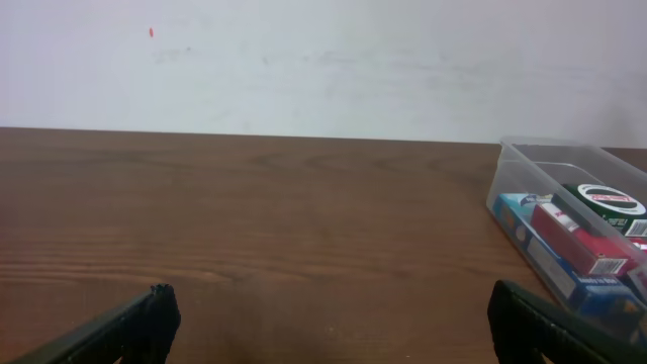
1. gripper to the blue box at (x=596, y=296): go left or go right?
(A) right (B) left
(A)
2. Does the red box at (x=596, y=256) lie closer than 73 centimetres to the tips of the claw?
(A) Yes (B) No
(A)
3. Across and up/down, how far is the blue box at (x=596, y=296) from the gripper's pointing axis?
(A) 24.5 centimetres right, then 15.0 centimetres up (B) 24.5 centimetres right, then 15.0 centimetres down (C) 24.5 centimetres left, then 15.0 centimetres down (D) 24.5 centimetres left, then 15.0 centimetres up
(B)
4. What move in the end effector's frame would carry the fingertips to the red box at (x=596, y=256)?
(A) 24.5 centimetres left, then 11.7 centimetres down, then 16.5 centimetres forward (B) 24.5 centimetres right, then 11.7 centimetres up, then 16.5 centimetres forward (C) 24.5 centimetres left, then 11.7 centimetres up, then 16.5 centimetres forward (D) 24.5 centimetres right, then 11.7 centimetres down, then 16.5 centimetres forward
(D)
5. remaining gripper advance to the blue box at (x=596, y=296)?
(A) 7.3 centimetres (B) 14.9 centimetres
(B)
